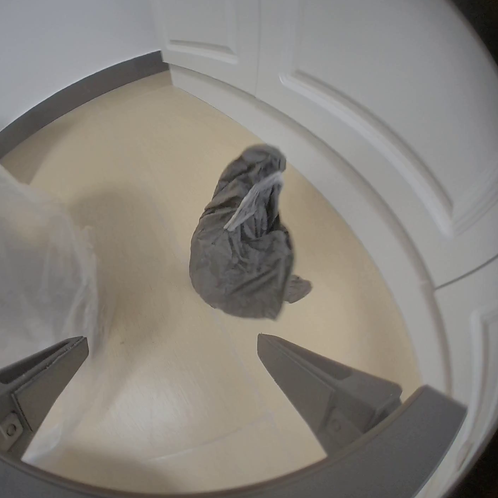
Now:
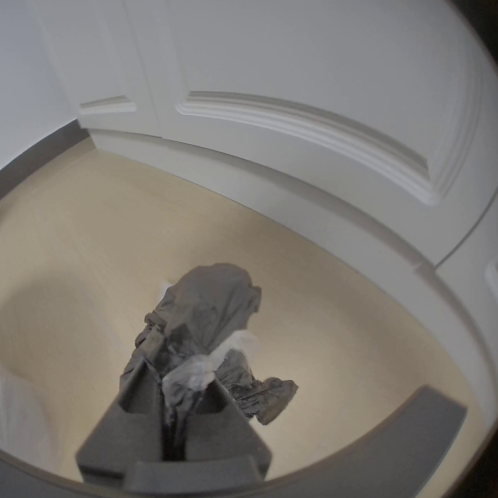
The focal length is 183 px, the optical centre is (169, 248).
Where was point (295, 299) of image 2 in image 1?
[324, 265]
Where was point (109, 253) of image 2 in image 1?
[183, 182]
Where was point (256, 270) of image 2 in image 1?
[302, 231]
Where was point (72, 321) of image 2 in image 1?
[141, 229]
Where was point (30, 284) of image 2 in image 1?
[100, 192]
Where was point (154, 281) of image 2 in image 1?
hidden
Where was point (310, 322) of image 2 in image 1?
[330, 286]
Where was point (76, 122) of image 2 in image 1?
[159, 54]
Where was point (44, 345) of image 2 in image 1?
[110, 245]
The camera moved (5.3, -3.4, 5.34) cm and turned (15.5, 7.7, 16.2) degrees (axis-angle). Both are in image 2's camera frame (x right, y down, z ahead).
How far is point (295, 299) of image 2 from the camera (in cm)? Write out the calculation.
Match in image 1: (324, 265)
Lens distortion: too large to triangulate
Depth by eye ~ 18.2 cm
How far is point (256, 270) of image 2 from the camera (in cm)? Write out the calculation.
Match in image 1: (302, 231)
Lens distortion: too large to triangulate
Depth by eye ~ 21.4 cm
